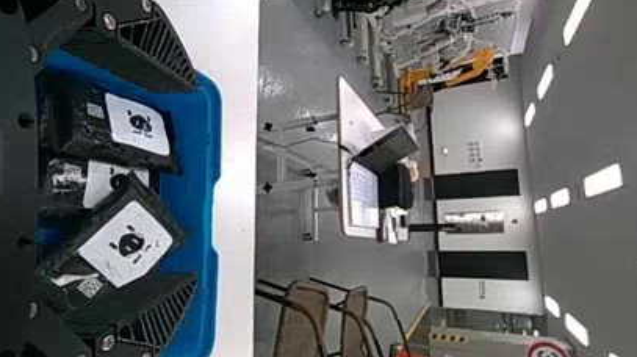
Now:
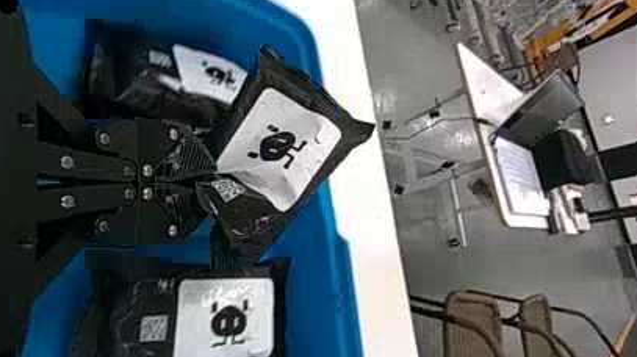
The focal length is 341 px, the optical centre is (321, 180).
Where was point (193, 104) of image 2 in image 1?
[120, 146]
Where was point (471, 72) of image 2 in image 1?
[345, 105]
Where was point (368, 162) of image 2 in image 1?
[244, 183]
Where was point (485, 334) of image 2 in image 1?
[312, 317]
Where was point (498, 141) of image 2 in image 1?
[353, 166]
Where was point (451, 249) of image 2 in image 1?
[305, 242]
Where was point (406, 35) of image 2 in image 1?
[304, 39]
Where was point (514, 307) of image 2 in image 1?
[341, 295]
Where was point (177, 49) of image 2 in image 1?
[108, 99]
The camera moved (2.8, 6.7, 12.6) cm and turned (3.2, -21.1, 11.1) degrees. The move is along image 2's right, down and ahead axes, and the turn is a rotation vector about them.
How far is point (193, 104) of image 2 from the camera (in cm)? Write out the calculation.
In image 1: (120, 146)
Lens distortion: small
Without the rotation = (120, 146) rotated by (-3.2, 21.1, -11.1) degrees = (263, 191)
Parallax in y = 191 − 104 = 87 px
Pixels from centre = 191 − 180 = 11 px
Depth = (focal length × move down − pixels from centre × move ahead) / parallax = (341 × 6.7 − 11 × 12.6) / 87 = (2284.7 − 138.6) / 87 = 2146.1 / 87 = 24.7 cm
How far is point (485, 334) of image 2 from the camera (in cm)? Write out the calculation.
In image 1: (312, 317)
Lens distortion: small
Without the rotation = (312, 317) rotated by (-3.2, 21.1, -11.1) degrees = (476, 338)
Parallax in x = 476 − 485 = -9 px, too small to triangulate
Depth ≈ 92.6 cm
